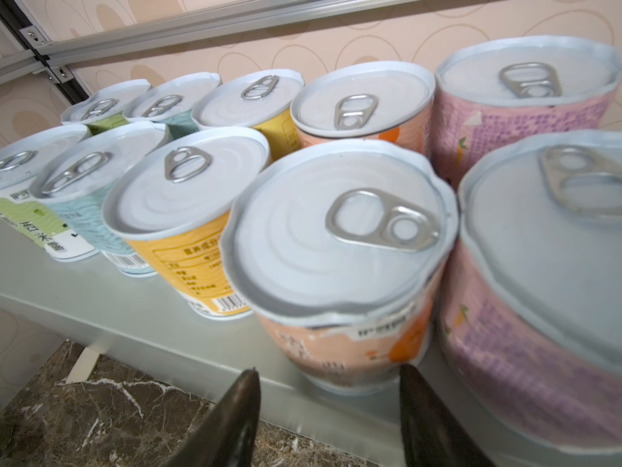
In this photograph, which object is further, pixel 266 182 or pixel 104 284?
pixel 104 284

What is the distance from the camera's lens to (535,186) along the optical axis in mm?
71

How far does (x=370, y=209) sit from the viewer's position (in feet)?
0.268

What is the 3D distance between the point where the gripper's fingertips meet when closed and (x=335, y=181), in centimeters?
6.7

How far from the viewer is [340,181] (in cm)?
9.4

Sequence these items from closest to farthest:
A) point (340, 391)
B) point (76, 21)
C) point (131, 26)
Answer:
1. point (340, 391)
2. point (131, 26)
3. point (76, 21)

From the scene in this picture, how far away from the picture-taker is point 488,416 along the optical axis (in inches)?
3.48

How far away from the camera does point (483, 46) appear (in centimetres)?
13.7

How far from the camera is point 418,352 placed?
0.309 ft

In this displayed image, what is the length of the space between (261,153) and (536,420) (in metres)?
0.132

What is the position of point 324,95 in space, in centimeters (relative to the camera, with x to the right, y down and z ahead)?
(0.8, -7.4, 14.9)

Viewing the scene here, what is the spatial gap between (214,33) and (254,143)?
14.30 inches

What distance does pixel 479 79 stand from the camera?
118mm

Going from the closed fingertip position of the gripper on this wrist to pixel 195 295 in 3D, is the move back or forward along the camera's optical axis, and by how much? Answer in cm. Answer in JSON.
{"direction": "forward", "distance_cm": 3.2}

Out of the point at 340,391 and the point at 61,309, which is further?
the point at 61,309

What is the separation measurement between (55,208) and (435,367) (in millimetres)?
192

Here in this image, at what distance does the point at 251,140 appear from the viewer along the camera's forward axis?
0.133 m

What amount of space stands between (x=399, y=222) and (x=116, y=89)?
29.9 cm

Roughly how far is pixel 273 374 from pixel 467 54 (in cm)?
18.4

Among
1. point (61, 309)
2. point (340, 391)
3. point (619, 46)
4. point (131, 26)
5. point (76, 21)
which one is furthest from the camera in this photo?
point (76, 21)

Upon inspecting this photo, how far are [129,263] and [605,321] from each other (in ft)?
0.681

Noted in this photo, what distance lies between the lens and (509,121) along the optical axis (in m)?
0.101

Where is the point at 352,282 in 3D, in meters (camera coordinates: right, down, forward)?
(0.011, 0.012, 0.067)

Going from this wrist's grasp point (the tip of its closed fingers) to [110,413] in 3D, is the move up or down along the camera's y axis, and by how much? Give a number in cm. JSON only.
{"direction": "down", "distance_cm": 25.0}

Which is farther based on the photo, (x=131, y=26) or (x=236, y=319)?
(x=131, y=26)

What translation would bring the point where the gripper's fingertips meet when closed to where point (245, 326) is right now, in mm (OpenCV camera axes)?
(-39, -5, 42)

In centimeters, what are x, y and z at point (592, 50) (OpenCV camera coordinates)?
(12.8, -7.8, 10.9)
